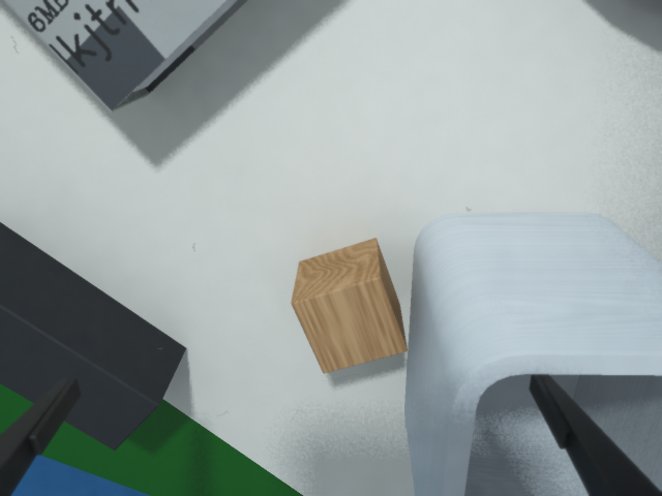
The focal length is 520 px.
aligned with the bin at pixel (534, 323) within 4cm? Yes or no?
no
How far across, left or right, is the block at pixel (349, 307) from the jaws?
Probably 1.2cm right.
Do we move right or left to line up with the block at pixel (79, 343)?
Looks like left.
What's the approach-axis offset to the block at pixel (349, 307) from the fingertips?
5.4cm from the fingertips.
